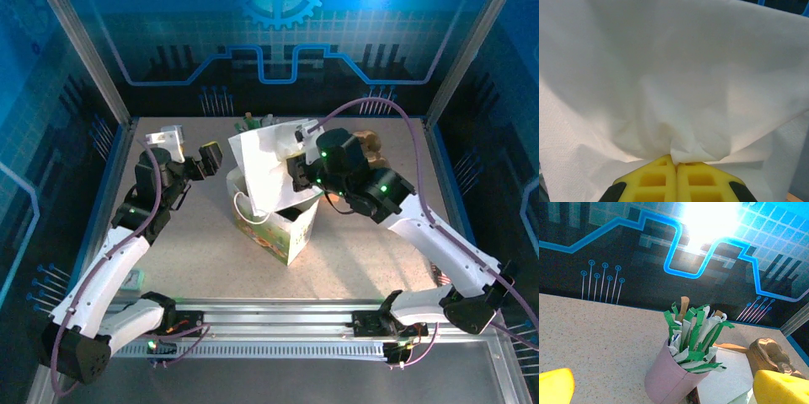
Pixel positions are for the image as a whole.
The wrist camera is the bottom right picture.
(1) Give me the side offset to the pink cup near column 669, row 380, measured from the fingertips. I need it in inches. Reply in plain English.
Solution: Lining my fingers up with the pink cup near column 669, row 380 takes a sideways move of 0.5 inches right.
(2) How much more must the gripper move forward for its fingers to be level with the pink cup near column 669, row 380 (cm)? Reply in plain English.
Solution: To be level with the pink cup near column 669, row 380, the gripper must still advance 17.7 centimeters.
